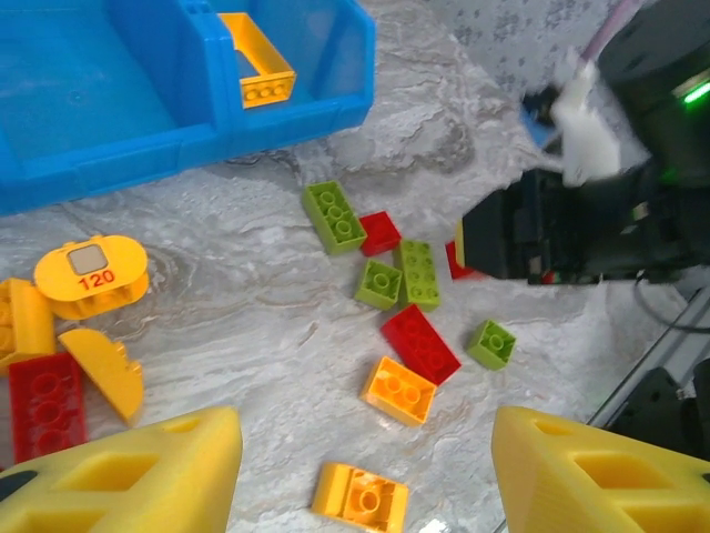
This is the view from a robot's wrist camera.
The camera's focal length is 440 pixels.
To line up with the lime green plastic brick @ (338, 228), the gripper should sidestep left.
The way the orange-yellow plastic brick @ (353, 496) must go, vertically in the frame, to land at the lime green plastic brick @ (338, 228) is up.
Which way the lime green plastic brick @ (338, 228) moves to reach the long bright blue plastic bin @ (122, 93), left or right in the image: left.
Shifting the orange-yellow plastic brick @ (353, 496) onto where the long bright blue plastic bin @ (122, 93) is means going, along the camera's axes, 0.21 m to the left, 0.30 m up and 0.10 m forward.
